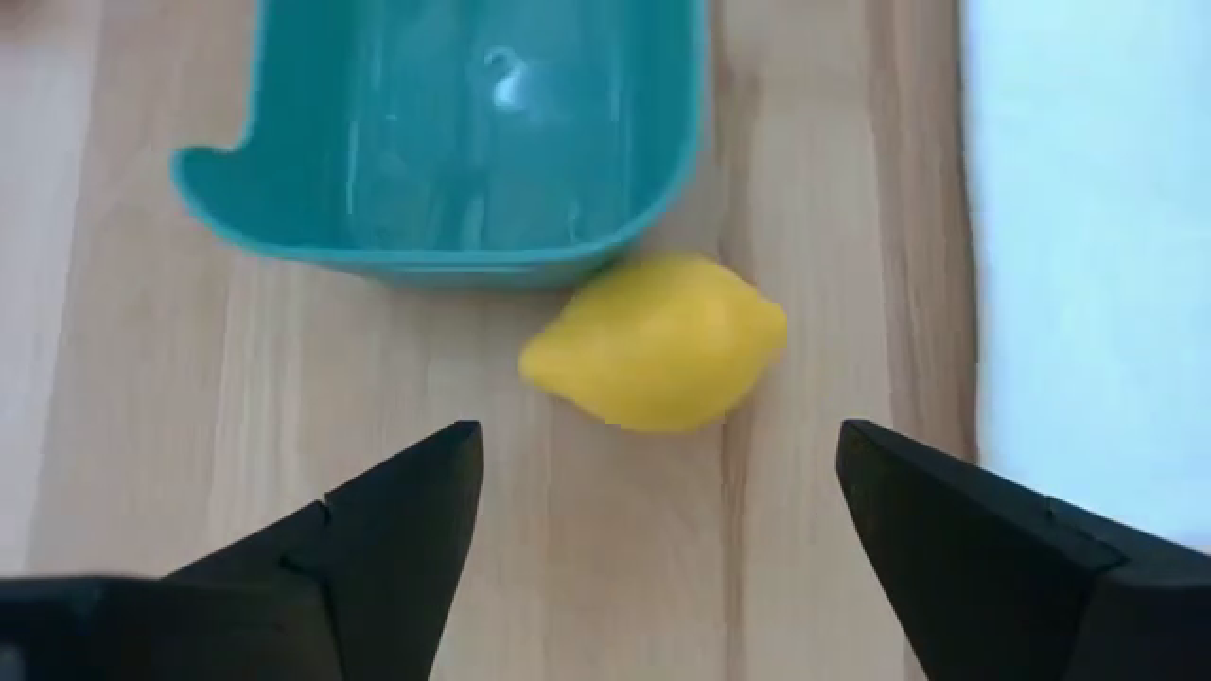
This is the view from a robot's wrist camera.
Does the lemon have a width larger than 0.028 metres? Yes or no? Yes
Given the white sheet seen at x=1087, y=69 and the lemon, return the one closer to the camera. It's the lemon.
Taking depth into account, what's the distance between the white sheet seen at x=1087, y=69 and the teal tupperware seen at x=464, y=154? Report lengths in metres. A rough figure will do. It comes to 0.18 metres.
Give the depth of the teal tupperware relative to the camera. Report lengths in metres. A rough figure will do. Close to 0.17 metres.
